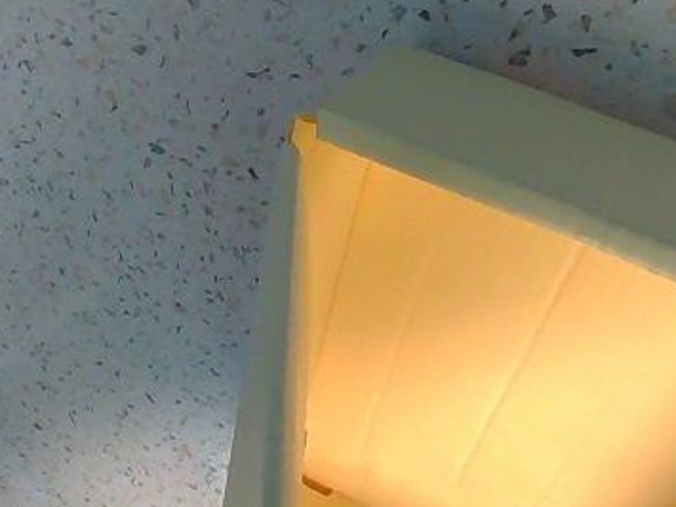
When you look at this picture and think about how far things are from the camera, which would you say is nearer, the point at (280, 338) or the point at (336, 143)?
Answer:
point at (280, 338)
Range to the point at (598, 107), in centimetres?
Answer:
16
Would you say the point at (376, 105) sits under 6 cm away from the camera? (yes/no)
Answer:
No.
Need depth of the point at (256, 258) from the camera. In centimetres, please.
Answer:
21
How much distance separates the camera from the point at (80, 374), in centimetres?
Answer:
27
Find the distance between the point at (160, 170) and the camera. In centimetres, please.
Answer:
21
